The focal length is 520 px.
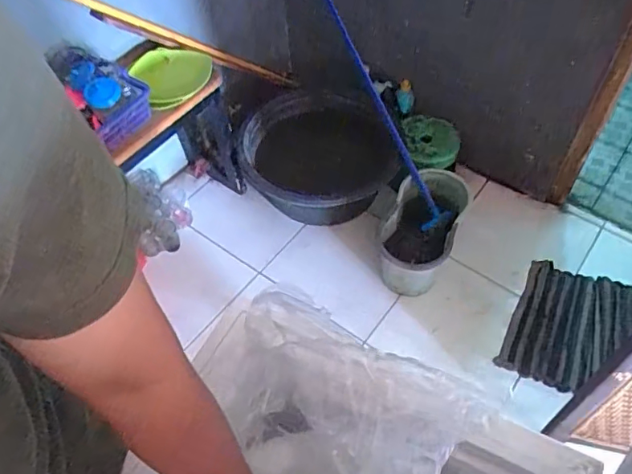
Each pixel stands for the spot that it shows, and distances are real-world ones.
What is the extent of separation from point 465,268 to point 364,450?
3.846 ft

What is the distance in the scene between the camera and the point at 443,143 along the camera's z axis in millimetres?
1644

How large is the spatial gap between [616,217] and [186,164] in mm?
1504

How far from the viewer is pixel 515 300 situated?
4.973 ft

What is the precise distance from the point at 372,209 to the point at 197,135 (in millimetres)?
645

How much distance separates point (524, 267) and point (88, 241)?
4.853 ft

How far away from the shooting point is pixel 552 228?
163.6 centimetres

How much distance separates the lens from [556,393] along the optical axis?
136.2cm

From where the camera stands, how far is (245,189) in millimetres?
1802

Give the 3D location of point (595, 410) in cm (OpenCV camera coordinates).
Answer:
(56.4, 35.1, 102.8)

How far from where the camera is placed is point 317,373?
589 millimetres

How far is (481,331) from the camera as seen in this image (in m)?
1.486

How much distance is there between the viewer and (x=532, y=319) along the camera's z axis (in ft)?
4.851

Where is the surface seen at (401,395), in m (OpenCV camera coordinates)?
(0.085, 0.157, 0.515)

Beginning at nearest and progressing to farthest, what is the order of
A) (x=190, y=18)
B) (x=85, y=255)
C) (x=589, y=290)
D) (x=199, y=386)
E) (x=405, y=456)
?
(x=85, y=255)
(x=199, y=386)
(x=405, y=456)
(x=589, y=290)
(x=190, y=18)

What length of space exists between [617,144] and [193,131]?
1.473m

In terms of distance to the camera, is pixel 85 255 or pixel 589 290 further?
pixel 589 290

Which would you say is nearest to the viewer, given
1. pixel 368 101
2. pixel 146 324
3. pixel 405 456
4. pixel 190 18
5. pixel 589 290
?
pixel 146 324

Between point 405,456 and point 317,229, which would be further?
point 317,229

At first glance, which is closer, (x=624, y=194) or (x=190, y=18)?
(x=624, y=194)

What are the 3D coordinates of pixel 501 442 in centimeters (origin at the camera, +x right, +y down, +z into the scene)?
(20.0, 22.1, 55.5)

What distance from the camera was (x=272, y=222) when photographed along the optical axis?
5.847 ft

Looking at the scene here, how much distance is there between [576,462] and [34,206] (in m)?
0.552
